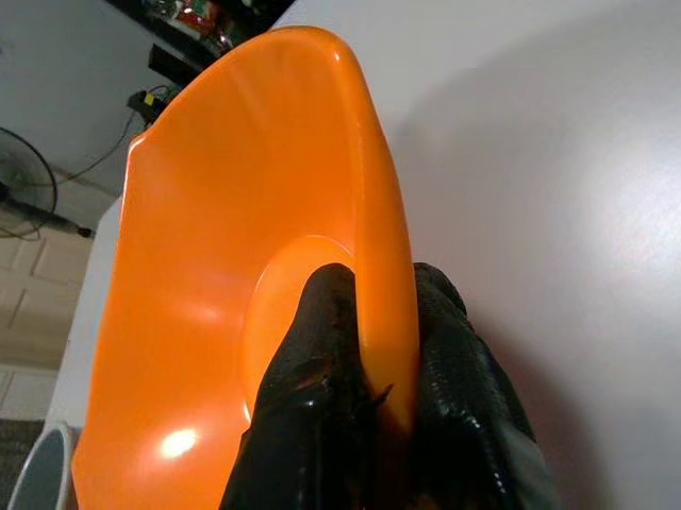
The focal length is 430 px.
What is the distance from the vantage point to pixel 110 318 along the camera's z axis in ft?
0.658

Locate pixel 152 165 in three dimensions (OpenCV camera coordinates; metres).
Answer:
(-0.081, -0.036, 0.189)

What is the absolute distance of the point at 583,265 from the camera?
5.24 inches

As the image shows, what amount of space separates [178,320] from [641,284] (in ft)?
0.597

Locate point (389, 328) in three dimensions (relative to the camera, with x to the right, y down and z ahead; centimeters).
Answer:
(0.7, 1.2, 6.3)

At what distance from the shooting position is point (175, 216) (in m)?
0.199

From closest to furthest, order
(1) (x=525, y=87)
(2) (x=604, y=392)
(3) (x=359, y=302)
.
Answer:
(3) (x=359, y=302), (2) (x=604, y=392), (1) (x=525, y=87)

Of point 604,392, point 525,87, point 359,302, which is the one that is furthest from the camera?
point 525,87

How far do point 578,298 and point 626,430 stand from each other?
3.7 cm

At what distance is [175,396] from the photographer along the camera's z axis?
7.76 inches

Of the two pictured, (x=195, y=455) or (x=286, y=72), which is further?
(x=195, y=455)

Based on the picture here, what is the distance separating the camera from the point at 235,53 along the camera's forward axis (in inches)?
5.24

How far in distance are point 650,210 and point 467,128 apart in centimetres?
7.9

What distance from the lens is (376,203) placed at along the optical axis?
0.222ft

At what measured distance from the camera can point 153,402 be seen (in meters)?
0.197

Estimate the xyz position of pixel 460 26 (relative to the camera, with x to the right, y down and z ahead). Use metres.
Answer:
(0.057, -0.104, 0.202)

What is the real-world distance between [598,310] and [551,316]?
1.3 cm

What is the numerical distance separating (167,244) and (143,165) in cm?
3.8

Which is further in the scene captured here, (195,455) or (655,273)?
(195,455)

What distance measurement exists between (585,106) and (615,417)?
9.9cm

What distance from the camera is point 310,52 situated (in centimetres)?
10.0

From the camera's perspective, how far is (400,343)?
0.062 m

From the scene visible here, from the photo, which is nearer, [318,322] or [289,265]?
[318,322]
